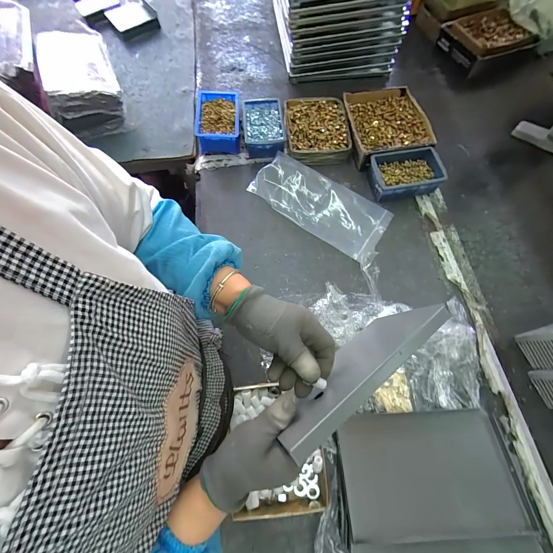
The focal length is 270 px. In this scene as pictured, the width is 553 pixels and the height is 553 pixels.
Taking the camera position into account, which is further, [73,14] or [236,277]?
[73,14]

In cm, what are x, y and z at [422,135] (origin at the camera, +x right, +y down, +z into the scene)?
(34.8, -33.8, 64.8)

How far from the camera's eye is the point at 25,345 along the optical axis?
0.150 m

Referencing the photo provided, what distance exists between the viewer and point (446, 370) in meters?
0.478

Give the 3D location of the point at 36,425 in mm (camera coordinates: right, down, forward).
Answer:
(-134, 83, 152)

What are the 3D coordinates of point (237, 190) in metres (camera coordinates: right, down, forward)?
(-0.093, -0.203, 0.640)

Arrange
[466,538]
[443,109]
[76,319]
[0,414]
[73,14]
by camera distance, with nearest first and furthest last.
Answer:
1. [0,414]
2. [76,319]
3. [466,538]
4. [443,109]
5. [73,14]

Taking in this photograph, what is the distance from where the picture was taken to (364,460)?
406 millimetres

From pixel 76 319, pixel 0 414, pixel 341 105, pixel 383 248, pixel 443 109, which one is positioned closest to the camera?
pixel 0 414

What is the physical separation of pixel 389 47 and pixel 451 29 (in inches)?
9.54

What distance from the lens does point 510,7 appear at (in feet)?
2.634

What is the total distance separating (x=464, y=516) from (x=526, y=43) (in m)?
1.146

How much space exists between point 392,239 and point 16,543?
2.042 ft

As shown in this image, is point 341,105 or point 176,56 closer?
point 341,105

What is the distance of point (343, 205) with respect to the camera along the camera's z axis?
59.1 centimetres

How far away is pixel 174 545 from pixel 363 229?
21.78 inches

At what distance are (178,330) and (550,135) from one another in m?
0.943

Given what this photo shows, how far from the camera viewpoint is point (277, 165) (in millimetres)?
619

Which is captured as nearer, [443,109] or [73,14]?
[443,109]

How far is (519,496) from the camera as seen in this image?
374 mm

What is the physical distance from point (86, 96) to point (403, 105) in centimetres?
77.1

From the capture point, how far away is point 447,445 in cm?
39.9

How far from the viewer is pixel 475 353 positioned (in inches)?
19.33
